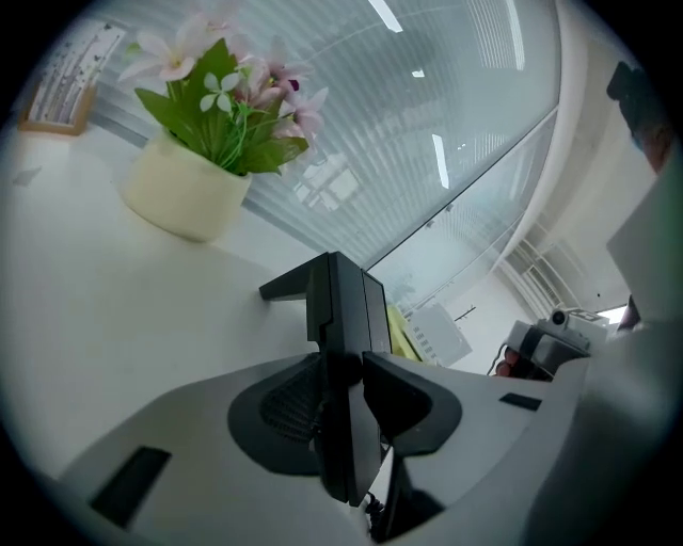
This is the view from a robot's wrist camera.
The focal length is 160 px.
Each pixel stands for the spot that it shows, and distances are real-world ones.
From the point at (x=335, y=242) to the point at (x=479, y=250) it is 132 centimeters.
From the lens, the point at (x=479, y=250) is about 108 centimeters away.
Taking depth into account, the point at (x=378, y=250) and the point at (x=482, y=218) are 69 centimeters apart.
The point at (x=334, y=316) and the point at (x=328, y=282) sit about 2 centimeters from each other.
The depth at the point at (x=378, y=250) is 54 centimeters.
From the lens, the point at (x=334, y=316) is about 10 centimeters away.
Between the point at (x=335, y=242) and the point at (x=328, y=282), the nearer to the camera turns out to be the point at (x=328, y=282).
